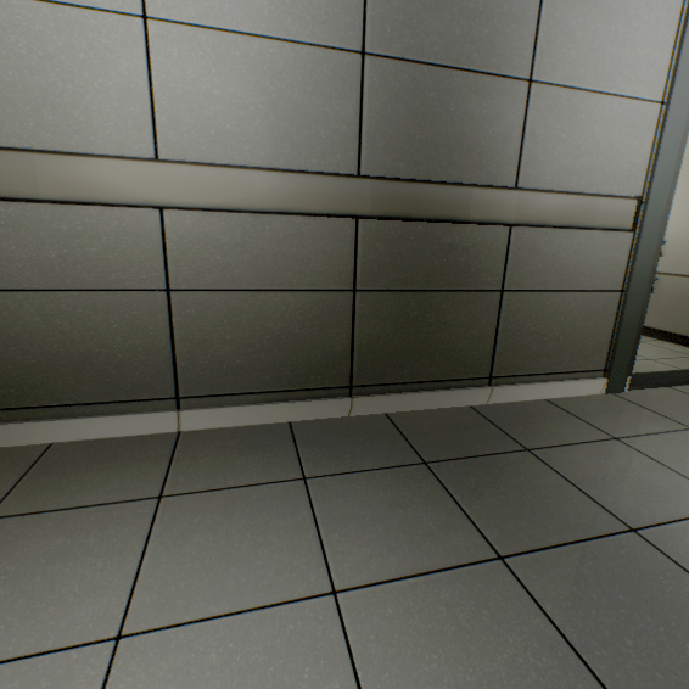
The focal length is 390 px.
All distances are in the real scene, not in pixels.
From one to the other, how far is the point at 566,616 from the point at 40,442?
6.49 ft

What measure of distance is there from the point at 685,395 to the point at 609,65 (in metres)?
1.97

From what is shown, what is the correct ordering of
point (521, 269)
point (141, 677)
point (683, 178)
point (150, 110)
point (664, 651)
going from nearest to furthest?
point (141, 677) → point (664, 651) → point (150, 110) → point (521, 269) → point (683, 178)

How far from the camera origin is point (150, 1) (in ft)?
4.50

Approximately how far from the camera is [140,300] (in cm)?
163

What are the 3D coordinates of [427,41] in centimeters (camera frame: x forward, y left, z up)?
(163, -36, 129)

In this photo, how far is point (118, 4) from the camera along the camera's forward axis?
4.44 feet

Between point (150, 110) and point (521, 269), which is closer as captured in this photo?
point (150, 110)

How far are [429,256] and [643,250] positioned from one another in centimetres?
132

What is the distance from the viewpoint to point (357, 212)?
5.60ft

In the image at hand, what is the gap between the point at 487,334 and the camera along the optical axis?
210 centimetres

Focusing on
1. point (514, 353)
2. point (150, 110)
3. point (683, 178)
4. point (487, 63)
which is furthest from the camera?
point (683, 178)

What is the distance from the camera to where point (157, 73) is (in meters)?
1.43

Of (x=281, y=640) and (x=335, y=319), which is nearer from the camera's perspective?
(x=281, y=640)

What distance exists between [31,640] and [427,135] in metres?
2.11

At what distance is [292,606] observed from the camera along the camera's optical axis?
3.22ft

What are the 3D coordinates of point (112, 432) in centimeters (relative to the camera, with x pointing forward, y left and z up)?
(173, 102, -39)

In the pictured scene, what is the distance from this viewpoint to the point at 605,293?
7.32 ft

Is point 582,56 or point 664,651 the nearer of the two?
point 664,651

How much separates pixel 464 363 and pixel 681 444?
104cm

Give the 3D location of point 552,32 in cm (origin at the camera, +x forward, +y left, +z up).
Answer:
(175, -95, 143)

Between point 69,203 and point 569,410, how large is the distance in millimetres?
2527

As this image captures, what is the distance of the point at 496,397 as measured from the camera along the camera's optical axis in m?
2.21
